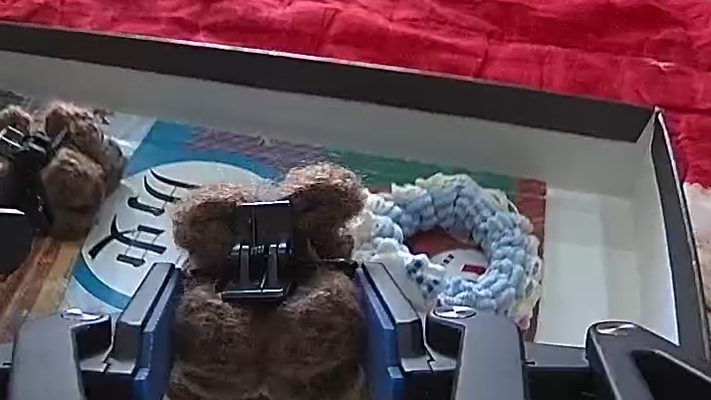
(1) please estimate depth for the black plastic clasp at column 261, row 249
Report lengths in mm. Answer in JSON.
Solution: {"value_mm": 143}
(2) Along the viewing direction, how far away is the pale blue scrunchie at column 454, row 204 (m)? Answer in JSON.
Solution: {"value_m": 0.235}
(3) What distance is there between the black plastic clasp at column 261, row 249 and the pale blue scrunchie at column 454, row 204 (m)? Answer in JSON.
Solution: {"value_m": 0.111}
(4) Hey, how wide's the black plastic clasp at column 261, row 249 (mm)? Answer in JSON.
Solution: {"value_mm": 12}
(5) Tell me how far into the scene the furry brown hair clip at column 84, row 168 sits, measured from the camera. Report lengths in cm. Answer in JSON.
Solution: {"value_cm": 24.1}
